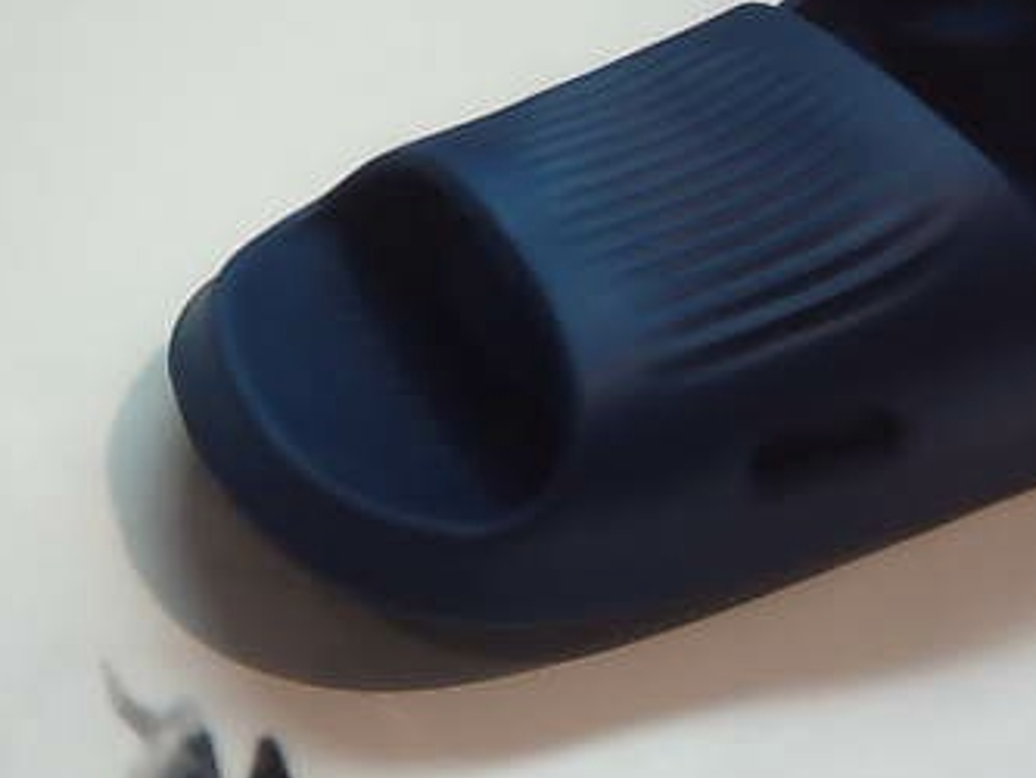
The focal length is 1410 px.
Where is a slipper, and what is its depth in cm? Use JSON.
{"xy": [919, 238], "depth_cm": 24.8}
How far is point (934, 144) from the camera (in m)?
0.258
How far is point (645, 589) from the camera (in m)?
0.244
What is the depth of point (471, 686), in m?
0.243
